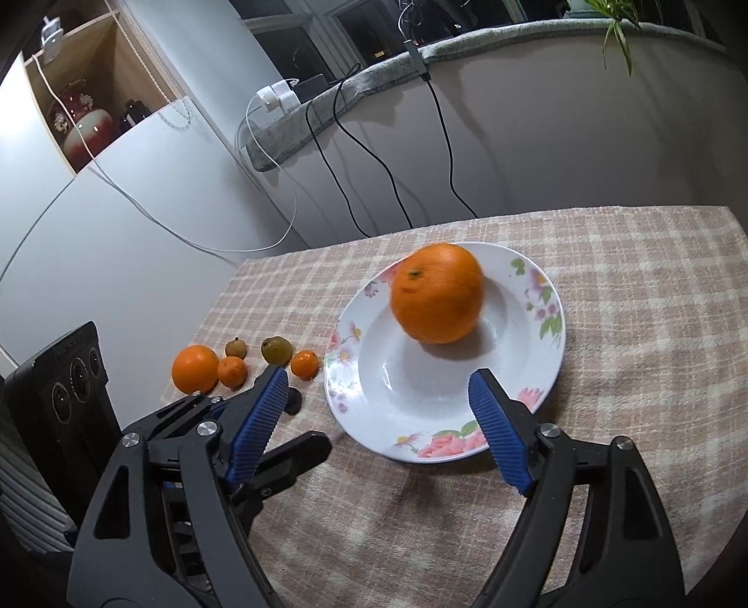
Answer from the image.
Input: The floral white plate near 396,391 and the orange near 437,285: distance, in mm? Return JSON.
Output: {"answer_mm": 90}
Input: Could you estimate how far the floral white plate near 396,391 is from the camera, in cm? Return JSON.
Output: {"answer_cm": 20.6}
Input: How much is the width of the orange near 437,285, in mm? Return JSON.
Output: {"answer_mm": 58}
